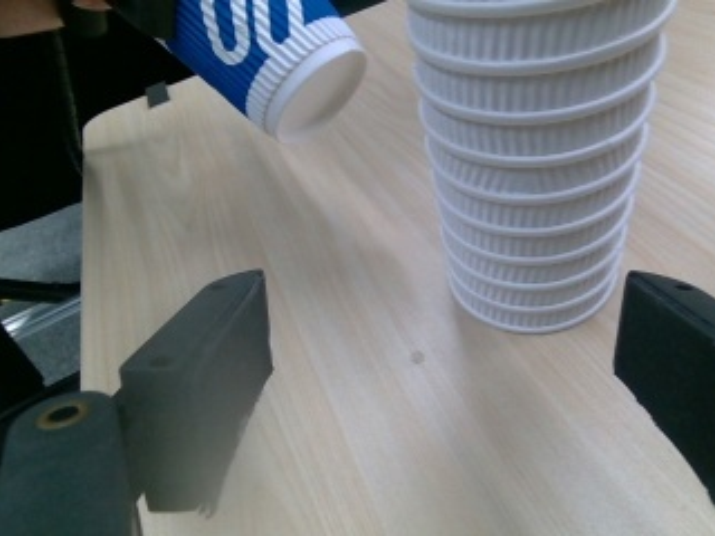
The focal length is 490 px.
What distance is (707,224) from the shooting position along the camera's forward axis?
0.716 feet

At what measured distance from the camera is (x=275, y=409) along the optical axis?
8.41 inches

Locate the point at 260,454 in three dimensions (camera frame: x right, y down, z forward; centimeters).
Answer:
(-3.9, 7.6, 20.1)

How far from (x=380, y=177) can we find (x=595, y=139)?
0.177 m

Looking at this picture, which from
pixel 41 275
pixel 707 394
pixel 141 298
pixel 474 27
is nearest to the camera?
pixel 707 394

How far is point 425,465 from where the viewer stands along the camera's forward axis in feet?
0.591

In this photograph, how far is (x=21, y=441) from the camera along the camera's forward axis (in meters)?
0.060

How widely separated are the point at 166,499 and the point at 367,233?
0.212 m

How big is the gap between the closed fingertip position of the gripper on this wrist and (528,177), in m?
0.063

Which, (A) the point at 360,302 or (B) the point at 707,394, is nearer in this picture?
(B) the point at 707,394

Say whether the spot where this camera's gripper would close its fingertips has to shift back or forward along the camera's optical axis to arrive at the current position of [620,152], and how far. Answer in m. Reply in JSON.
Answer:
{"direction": "forward", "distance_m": 0.034}

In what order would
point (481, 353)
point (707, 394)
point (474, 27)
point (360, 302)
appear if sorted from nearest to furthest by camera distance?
1. point (707, 394)
2. point (474, 27)
3. point (481, 353)
4. point (360, 302)

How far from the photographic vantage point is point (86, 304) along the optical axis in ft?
0.959

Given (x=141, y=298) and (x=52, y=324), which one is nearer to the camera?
(x=141, y=298)

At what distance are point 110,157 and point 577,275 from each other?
1.238 ft

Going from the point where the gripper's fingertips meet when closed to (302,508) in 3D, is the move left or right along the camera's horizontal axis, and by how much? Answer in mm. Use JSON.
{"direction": "left", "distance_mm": 39}

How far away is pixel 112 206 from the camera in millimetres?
358

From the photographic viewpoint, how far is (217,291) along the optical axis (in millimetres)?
90

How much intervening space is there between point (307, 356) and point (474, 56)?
0.493 ft

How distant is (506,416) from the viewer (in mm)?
184

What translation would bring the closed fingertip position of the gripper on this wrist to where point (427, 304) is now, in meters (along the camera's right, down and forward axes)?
(0.015, 0.009, 0.118)

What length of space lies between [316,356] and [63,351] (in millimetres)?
1208

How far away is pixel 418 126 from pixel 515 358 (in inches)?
7.59

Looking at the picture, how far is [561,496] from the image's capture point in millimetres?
160

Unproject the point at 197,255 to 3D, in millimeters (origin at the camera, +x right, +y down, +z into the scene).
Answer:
(-94, -7, 297)

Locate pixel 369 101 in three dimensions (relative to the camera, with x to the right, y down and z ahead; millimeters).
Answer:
(10, -128, 373)

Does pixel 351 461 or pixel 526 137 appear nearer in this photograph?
pixel 526 137
